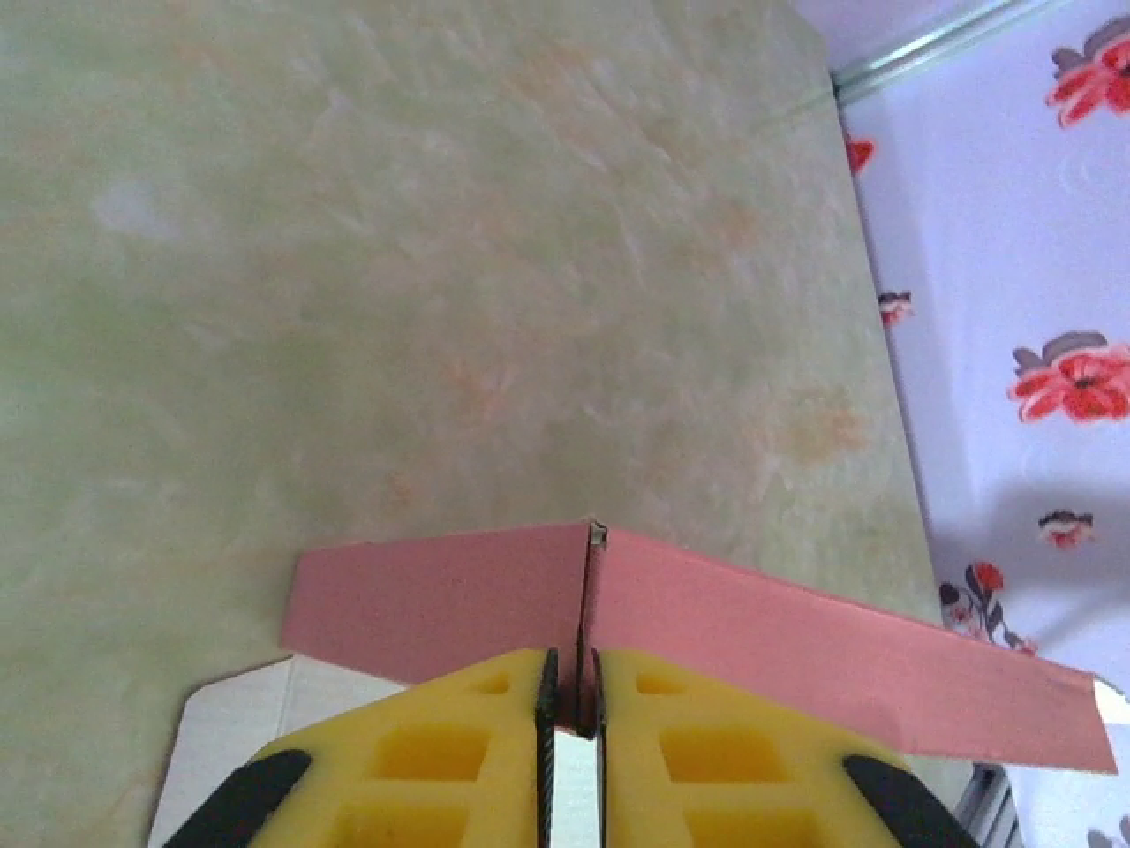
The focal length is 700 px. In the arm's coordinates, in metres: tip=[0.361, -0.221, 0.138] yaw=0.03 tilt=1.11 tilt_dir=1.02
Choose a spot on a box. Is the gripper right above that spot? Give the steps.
Box: pixel (444, 603)
Going straight down, the gripper lands at: (571, 640)
Offset right in the picture ~ 0.004 m
Offset up in the picture ~ 0.007 m
Picture right, in the arm's axes = (cos(yaw), sin(yaw)) = (cos(0.03), sin(0.03)) = (1.000, 0.030)
Picture up, in the arm's axes = (-sin(yaw), cos(yaw)) = (-0.030, 1.000)
Move = offset right * picture right + offset up * picture up = 0.004 * (1.000, 0.030) + 0.007 * (-0.030, 1.000) = (0.004, 0.007) m
New position = tip + move = (0.361, -0.221) + (0.004, 0.007) = (0.365, -0.214) m
Length of the move = sqrt(0.004**2 + 0.007**2) = 0.008 m
Lined up (within 0.02 m)? 0.008 < 0.02, so yes
